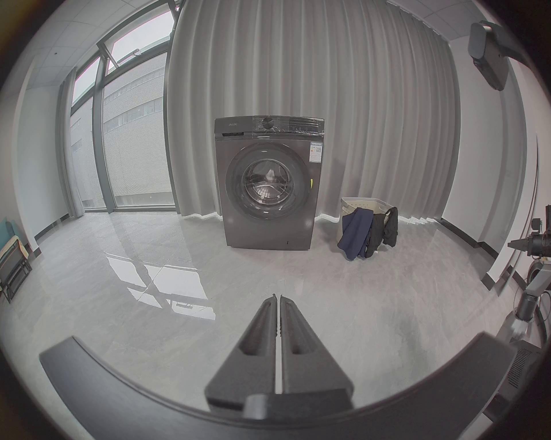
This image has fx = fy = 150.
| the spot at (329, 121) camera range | 43.6 inches. |
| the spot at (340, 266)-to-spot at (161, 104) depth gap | 8.0 inches. |
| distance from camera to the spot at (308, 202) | 34.4 inches. |
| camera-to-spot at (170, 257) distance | 36.1 inches. |
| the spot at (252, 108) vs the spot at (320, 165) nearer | The spot at (320, 165). |
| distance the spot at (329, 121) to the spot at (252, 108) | 25.8 inches. |
